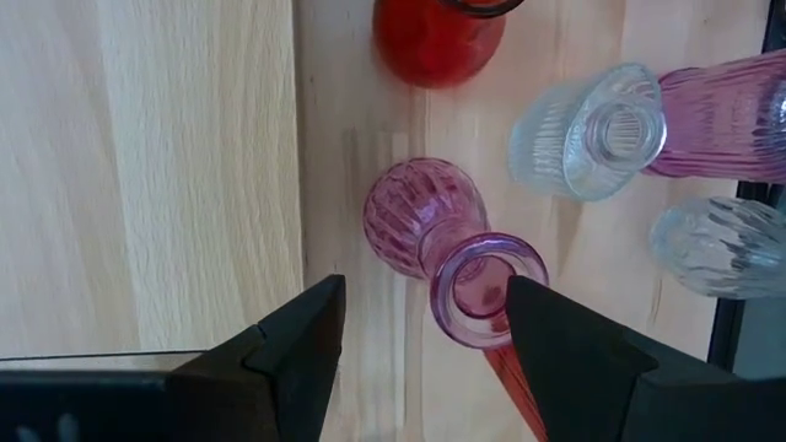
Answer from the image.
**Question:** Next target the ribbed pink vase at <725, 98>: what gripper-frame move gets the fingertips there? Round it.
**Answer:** 14 centimeters right, then 5 centimeters up, then 10 centimeters forward.

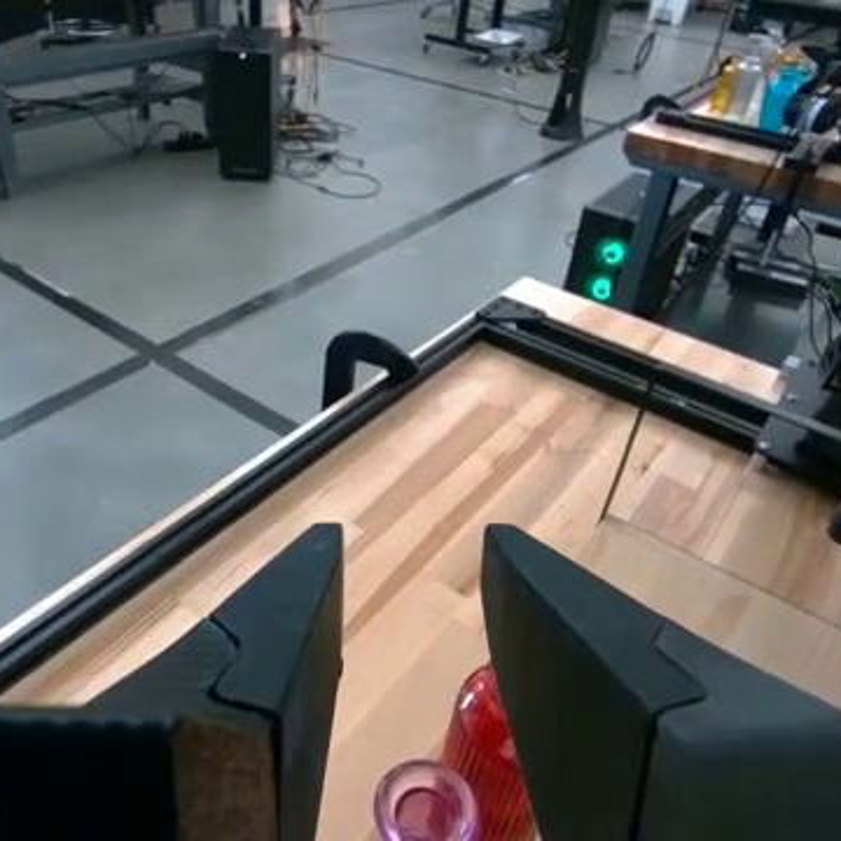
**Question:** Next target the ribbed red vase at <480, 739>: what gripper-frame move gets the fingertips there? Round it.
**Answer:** 4 centimeters right, then 16 centimeters down, then 14 centimeters forward.

